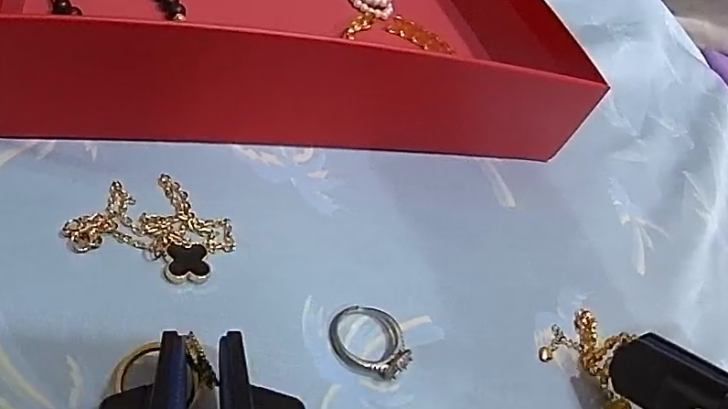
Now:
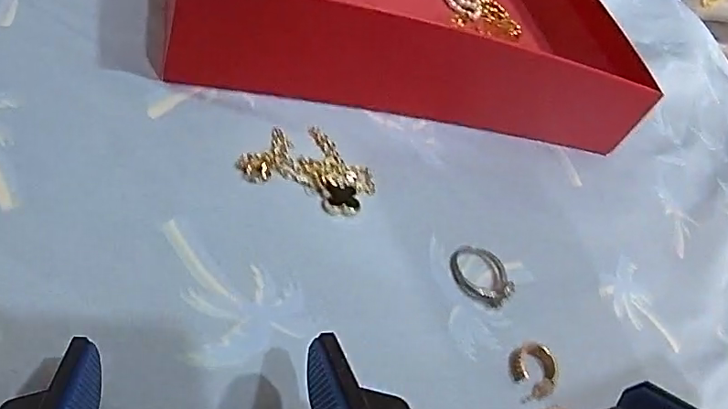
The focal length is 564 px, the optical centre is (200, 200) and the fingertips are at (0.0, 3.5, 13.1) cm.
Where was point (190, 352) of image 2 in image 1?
out of view
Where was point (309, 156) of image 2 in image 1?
[154, 212]
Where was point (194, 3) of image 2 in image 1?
[14, 46]
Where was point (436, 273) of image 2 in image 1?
[310, 345]
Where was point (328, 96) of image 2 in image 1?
[192, 133]
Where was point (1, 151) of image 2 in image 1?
out of view
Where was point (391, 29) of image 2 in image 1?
[265, 49]
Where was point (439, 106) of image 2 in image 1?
[331, 130]
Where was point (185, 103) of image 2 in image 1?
[13, 162]
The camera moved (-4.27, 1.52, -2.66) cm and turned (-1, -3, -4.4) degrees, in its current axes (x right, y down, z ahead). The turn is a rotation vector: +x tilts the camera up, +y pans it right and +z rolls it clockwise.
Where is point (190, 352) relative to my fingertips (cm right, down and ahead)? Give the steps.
Match in image 1: out of view, so can't triangulate
Depth ~ 13.9 cm
Right of the camera = (x - centre x) * depth / focal length = (190 - 200) * 13.9 / 564 = -0.2 cm
Down from the camera = (y - centre y) * depth / focal length = (352 - 200) * 13.9 / 564 = 3.7 cm
From the fingertips = (right, down, depth) - fingertips = (-0.2, 3.7, 13.9) - (0.0, 3.5, 13.1) = (-0.2, 0.2, 0.8) cm
Would the fingertips close on that exact spot? maybe
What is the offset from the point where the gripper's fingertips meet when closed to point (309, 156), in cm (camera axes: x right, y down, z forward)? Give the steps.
Match in image 1: (154, 212)
Lens distortion: small
Corrected for the turn = (154, 212) rotated by (1, 3, 4.4) degrees = (183, 200)
Disparity in x = 183 - 309 = -126 px
Pixels from centre = 183 - 200 = -17 px
Depth = (focal length * move right - pixels from centre * move ahead) / disparity = (564 * (-4.27) - (-17) * (-2.66)) / (-126) = (-2408.28 - 45.22) / (-126) = -2453.5 / (-126) = 19.5 cm
Right of the camera = (x - centre x) * depth / focal length = (309 - 200) * 19.5 / 564 = 3.8 cm
Down from the camera = (y - centre y) * depth / focal length = (156 - 200) * 19.5 / 564 = -1.5 cm
From the fingertips = (right, down, depth) - fingertips = (3.8, -1.5, 19.5) - (0.0, 3.5, 13.1) = (3.8, -5.0, 6.4) cm
Would the fingertips close on that exact spot? no
